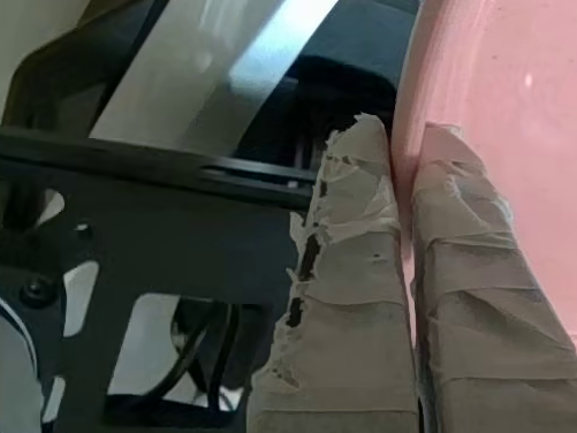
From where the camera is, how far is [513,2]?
0.152m

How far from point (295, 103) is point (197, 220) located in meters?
0.280

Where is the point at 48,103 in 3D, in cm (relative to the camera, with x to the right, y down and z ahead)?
(-14.8, -7.1, 47.5)

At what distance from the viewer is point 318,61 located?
0.488 meters

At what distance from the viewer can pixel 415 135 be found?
140 mm

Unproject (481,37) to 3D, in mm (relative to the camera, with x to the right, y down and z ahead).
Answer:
(40, -37, 151)

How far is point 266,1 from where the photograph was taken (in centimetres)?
45.2

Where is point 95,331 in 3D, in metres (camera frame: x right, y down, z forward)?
(-0.070, 0.042, 0.281)

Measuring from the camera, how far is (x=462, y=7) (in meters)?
0.134

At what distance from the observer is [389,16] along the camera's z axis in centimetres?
47.5

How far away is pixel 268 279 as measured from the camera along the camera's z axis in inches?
11.39

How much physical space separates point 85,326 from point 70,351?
0.012m

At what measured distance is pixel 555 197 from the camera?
7.09 inches

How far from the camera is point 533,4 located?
0.154 m
